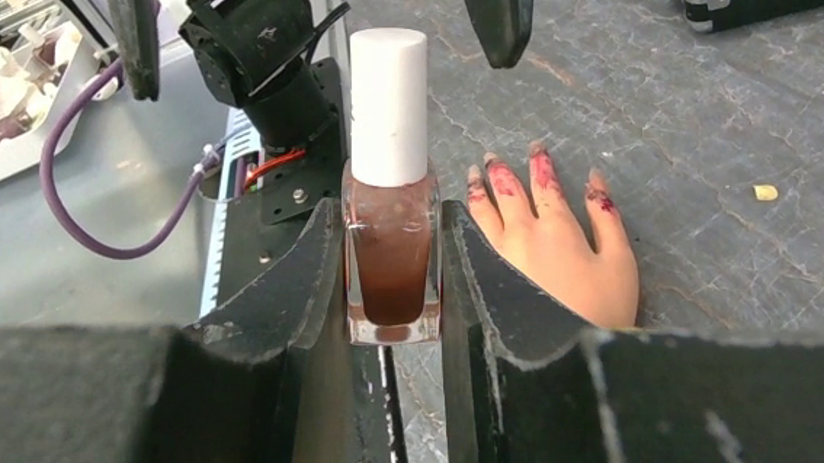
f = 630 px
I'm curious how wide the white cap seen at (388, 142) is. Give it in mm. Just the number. 15
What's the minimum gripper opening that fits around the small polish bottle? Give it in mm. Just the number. 20
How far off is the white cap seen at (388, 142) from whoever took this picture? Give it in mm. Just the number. 126
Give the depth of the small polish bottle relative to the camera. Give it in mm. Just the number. 127
